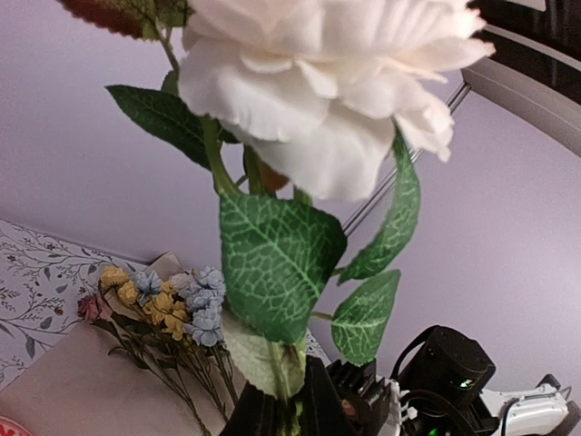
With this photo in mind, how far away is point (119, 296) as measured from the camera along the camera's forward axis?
1.615ft

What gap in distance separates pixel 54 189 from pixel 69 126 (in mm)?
126

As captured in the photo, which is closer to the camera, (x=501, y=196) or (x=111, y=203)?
(x=111, y=203)

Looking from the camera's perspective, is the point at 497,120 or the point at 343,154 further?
the point at 497,120

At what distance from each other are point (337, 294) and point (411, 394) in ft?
2.636

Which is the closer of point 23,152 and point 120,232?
point 23,152

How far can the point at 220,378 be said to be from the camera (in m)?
0.519

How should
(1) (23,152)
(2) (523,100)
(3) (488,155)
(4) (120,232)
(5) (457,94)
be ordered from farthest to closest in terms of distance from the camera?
1. (5) (457,94)
2. (3) (488,155)
3. (2) (523,100)
4. (4) (120,232)
5. (1) (23,152)

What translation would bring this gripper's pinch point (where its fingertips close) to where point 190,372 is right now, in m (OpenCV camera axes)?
(-0.174, 0.230, 0.388)

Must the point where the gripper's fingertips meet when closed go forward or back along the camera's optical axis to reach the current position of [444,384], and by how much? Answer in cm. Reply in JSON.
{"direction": "forward", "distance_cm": 9.6}

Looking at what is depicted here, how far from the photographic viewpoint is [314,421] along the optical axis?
2.37 inches

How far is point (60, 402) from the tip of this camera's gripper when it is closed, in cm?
39.4

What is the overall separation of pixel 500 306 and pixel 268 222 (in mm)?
822

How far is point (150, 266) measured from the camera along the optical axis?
64.0cm

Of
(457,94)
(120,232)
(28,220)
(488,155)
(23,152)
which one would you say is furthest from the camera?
(457,94)

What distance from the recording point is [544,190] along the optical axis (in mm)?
637

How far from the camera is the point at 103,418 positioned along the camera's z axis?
30.1 cm

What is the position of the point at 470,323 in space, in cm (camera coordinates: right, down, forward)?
(47.3, 28.4, 67.2)

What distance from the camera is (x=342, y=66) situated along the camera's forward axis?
0.055 meters

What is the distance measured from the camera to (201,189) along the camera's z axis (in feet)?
2.089

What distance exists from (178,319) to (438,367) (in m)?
0.444

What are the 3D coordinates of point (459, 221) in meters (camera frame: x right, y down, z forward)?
(0.482, 0.021, 0.778)

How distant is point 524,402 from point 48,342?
63.4 cm

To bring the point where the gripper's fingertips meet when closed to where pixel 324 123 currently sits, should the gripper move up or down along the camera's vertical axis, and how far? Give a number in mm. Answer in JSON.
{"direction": "up", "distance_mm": 69}

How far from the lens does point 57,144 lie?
16.54 inches

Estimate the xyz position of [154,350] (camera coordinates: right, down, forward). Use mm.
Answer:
(-230, 235, 466)

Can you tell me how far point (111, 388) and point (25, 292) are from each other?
0.659 feet
